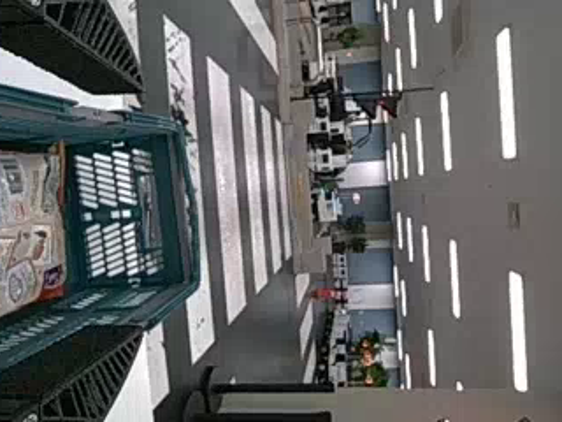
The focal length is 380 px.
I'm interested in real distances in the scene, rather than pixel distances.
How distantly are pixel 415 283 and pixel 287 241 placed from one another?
5.410 m

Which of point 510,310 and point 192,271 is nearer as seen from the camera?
point 192,271

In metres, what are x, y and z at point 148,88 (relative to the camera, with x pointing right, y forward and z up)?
(-0.748, 2.163, 0.692)

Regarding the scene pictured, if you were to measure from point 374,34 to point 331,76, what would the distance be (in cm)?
547.6

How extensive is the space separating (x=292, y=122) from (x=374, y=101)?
144.2 centimetres

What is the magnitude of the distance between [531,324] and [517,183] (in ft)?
4.418

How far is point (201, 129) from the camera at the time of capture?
2905mm

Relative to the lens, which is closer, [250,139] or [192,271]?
[192,271]

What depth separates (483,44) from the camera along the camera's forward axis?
13.892 feet

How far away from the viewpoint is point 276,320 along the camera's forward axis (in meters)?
5.009

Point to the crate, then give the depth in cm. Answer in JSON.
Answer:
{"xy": [171, 148], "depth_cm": 45.3}

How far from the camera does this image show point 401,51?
9.575 meters

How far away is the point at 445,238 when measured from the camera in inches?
259.86

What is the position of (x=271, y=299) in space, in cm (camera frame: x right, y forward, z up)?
(-11.9, 486.0, -113.0)

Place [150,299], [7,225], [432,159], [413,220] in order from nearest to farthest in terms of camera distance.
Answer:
1. [7,225]
2. [150,299]
3. [432,159]
4. [413,220]

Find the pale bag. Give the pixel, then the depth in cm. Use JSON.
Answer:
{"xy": [14, 229], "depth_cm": 33.8}

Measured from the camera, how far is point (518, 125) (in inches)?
138.28

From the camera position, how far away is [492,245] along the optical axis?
14.343 ft

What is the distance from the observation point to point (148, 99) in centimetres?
215.6
